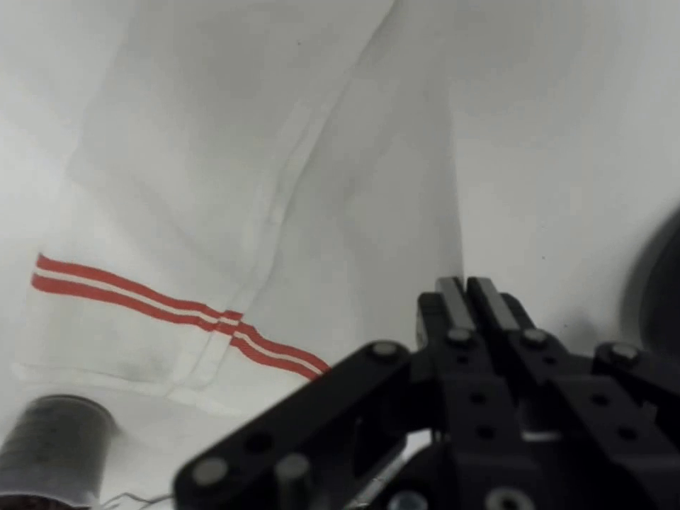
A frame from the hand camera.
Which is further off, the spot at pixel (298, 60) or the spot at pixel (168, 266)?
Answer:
spot at pixel (168, 266)
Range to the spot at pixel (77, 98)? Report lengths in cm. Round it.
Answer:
28
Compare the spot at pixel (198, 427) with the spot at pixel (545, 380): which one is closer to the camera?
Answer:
spot at pixel (545, 380)
